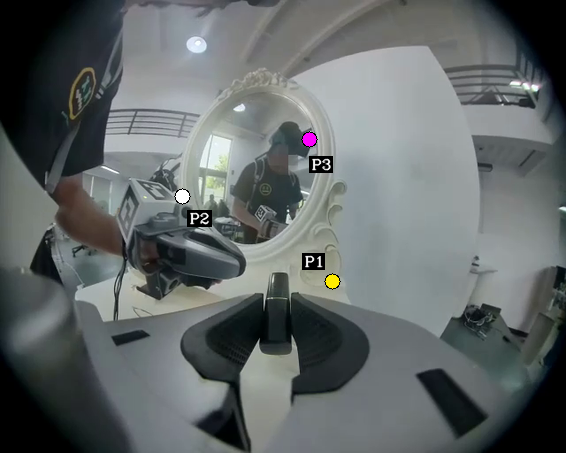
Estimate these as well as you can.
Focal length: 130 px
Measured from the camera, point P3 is 383 millimetres away.
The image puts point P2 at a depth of 434 millimetres.
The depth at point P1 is 356 millimetres.
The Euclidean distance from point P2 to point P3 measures 499 millimetres.
